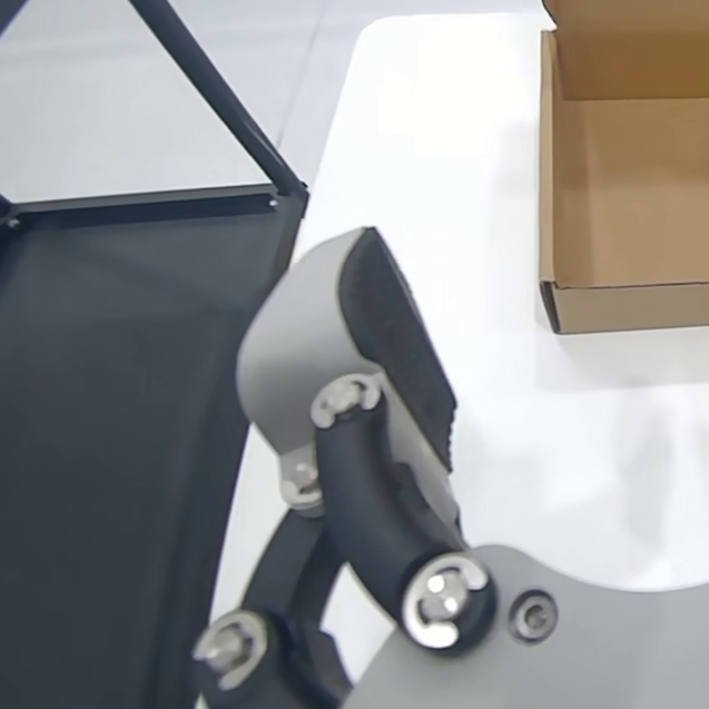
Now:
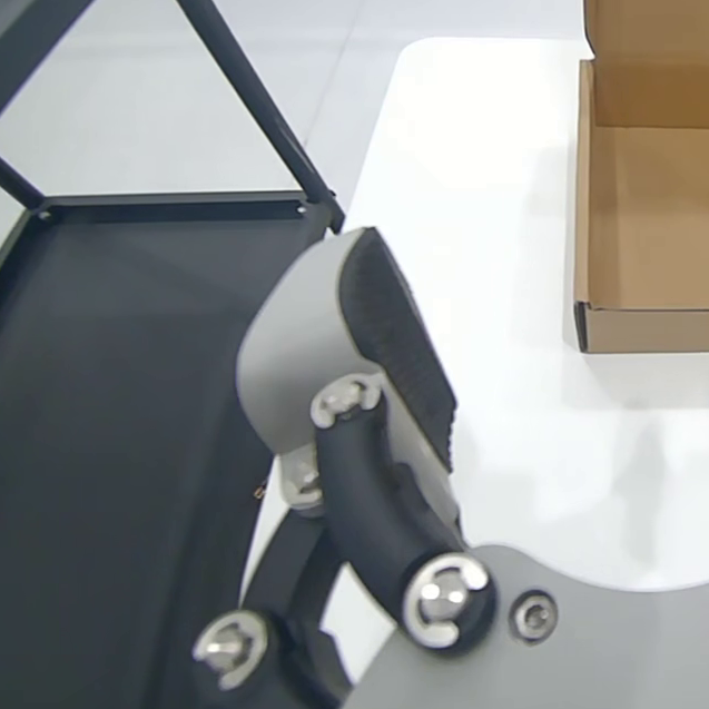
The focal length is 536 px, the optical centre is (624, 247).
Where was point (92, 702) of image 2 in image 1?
[91, 708]
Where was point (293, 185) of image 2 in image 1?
[262, 178]
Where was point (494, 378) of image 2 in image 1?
[467, 365]
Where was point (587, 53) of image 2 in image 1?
[548, 24]
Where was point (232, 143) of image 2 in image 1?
[198, 139]
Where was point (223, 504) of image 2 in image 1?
[210, 505]
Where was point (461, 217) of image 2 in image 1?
[428, 201]
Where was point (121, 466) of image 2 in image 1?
[105, 473]
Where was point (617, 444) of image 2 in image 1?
[595, 425]
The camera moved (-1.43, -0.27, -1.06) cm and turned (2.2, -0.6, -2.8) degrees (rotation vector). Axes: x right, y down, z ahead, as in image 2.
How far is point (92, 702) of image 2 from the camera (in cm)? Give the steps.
Match in image 1: (91, 708)
Lens distortion: too large to triangulate
Estimated depth ≈ 36.6 cm
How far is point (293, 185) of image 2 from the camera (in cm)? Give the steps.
Match in image 1: (262, 178)
Lens distortion: too large to triangulate
Estimated depth ≈ 120.8 cm
